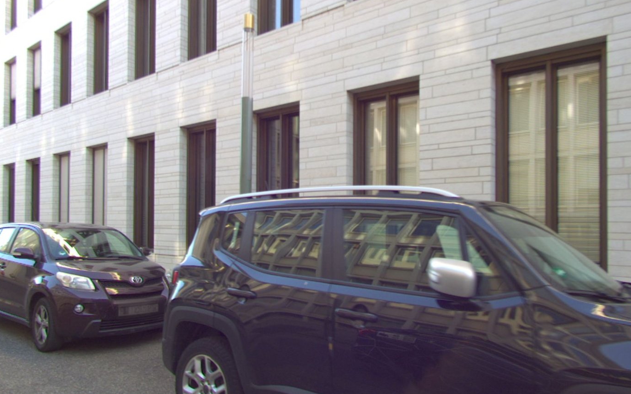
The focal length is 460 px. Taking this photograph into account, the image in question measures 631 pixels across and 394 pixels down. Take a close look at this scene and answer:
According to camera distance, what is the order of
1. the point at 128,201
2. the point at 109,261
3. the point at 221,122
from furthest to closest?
the point at 128,201 > the point at 221,122 > the point at 109,261

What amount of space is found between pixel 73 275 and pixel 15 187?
1508cm

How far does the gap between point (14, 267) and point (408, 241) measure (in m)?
5.58

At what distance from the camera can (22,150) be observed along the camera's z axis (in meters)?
17.0

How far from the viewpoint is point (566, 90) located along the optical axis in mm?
6247

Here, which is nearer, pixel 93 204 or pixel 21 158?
pixel 93 204

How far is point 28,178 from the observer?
1681 cm

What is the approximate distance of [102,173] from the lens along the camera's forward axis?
13581mm

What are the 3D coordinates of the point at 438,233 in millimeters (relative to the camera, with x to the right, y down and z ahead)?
(634, 183, 2386)

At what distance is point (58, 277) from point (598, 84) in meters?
6.98

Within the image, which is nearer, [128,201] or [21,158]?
[128,201]

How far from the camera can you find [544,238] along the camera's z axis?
2187 mm

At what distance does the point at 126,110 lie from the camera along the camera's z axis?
40.6 ft

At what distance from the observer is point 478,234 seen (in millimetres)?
2273

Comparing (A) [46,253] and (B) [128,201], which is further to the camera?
(B) [128,201]

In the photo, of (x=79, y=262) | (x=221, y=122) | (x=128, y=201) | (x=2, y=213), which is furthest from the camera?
(x=2, y=213)

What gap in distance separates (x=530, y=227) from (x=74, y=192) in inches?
580

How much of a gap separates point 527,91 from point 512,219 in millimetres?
5053

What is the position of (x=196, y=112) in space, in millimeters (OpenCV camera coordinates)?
(-2732, -1875, 10469)

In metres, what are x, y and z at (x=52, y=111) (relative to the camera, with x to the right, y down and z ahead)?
(-8.92, -2.83, 15.36)

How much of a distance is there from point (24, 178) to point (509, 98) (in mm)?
16914

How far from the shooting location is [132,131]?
39.6 ft

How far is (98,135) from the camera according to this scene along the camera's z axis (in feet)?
43.6
